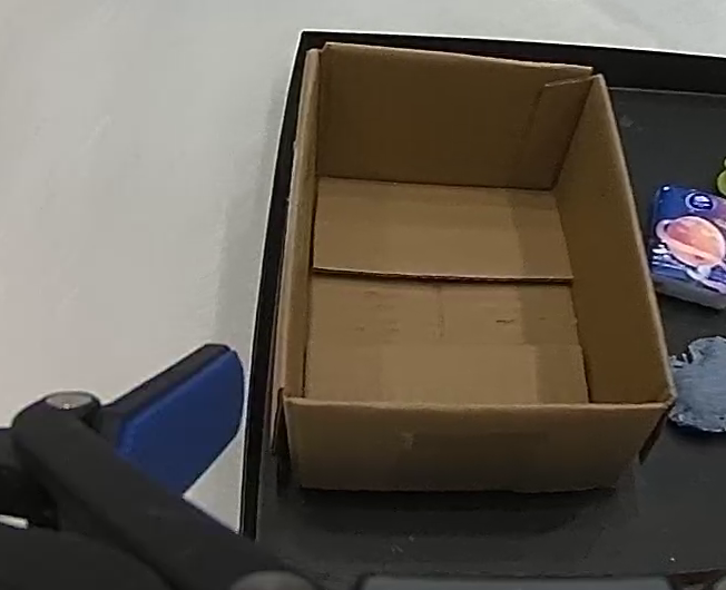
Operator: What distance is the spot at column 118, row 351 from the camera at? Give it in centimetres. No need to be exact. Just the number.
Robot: 44
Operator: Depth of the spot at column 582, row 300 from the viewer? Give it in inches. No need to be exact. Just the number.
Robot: 17
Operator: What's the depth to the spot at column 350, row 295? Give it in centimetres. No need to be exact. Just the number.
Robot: 45
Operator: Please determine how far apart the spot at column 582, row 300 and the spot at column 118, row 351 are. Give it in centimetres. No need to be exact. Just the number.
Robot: 25
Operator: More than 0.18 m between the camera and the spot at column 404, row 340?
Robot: yes
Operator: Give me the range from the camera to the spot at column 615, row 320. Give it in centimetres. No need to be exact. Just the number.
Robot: 39
